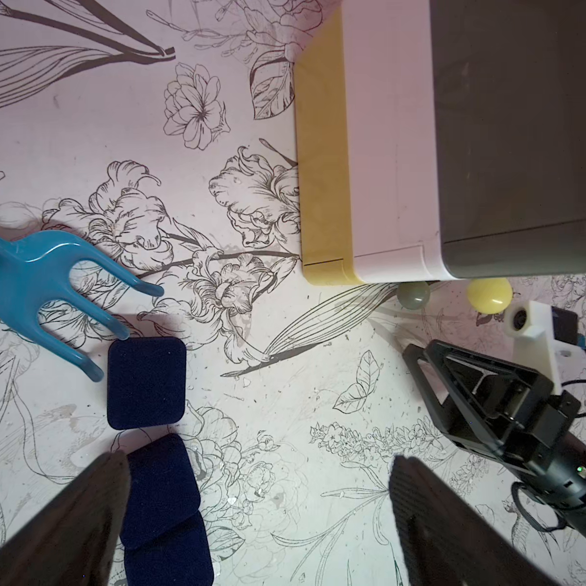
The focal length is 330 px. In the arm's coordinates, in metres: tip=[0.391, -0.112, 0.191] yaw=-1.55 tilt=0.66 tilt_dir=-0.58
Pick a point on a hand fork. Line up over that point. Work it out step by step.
Hand fork: at (34, 263)
Spot straight below the gripper: (176, 373)
Offset right in the image ≈ -0.091 m
Offset up in the image ≈ 0.074 m
Image right, in the arm's axes = (cos(yaw), sin(yaw)) = (cos(-1.55), sin(-1.55)) = (0.021, -1.000)
Image up, in the arm's axes = (-sin(yaw), cos(yaw)) = (1.000, 0.021)
Move = offset right · image right + offset up · image up = -0.091 · (0.021, -1.000) + 0.074 · (1.000, 0.021) = (0.072, 0.093) m
Goal = tip + move = (0.391, -0.112) + (0.072, 0.093) = (0.463, -0.019) m
Length of the move = √(0.072² + 0.093²) = 0.118 m
Lined up before the move (within 0.02 m)? 0.118 ≥ 0.02, so no
